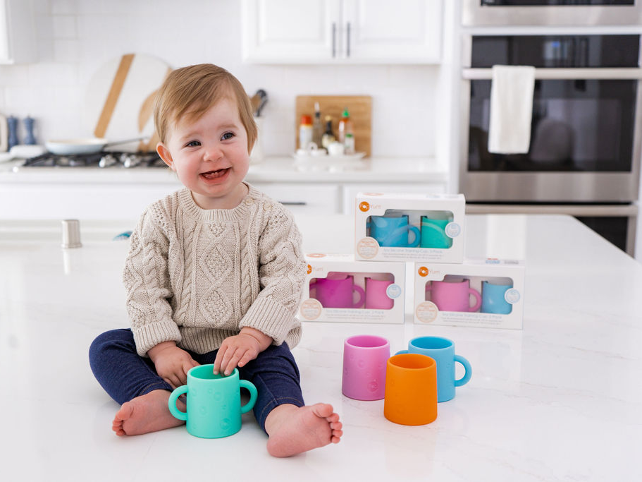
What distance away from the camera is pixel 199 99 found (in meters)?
1.05

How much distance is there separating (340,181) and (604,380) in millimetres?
1991

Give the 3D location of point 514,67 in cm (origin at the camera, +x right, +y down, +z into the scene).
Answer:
(77, -70, 285)

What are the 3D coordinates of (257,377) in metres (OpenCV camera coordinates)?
(-0.09, 0.19, 1.00)

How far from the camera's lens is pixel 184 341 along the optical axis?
3.66 feet

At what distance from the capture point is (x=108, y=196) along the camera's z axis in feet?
9.81

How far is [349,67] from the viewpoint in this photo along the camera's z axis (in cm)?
352

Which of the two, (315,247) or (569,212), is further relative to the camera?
(569,212)

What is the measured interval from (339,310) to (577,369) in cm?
45

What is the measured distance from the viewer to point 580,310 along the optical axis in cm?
140

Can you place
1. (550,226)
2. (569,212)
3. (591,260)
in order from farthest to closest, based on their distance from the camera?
1. (569,212)
2. (550,226)
3. (591,260)

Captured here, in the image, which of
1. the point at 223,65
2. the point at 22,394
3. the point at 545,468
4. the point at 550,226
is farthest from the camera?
the point at 223,65

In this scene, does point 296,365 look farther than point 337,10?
No

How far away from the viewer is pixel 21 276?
5.23 ft

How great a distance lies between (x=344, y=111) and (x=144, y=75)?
3.32 ft

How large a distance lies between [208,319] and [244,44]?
226cm

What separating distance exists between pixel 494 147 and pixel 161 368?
216 centimetres

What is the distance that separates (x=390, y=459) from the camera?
83cm

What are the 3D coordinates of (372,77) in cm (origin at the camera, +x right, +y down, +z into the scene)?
(26, -81, 354)

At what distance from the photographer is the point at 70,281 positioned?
1.57 metres

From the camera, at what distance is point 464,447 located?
33.6 inches

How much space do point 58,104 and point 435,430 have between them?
3.19 metres

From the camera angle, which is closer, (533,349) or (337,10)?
(533,349)
